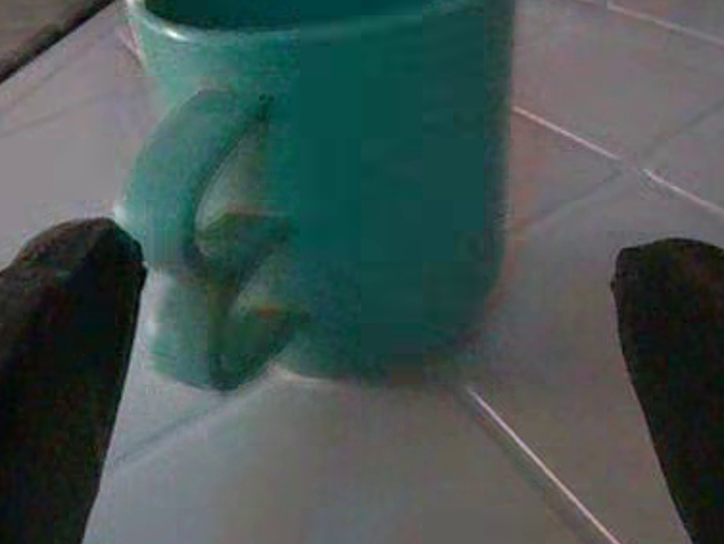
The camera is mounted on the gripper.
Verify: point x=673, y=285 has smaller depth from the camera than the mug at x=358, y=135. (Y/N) Y
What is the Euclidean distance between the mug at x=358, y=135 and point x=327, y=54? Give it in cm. Roughly 1.6cm.
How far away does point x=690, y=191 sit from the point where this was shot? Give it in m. Estimated at 0.250m.
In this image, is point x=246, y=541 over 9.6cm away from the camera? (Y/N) Y
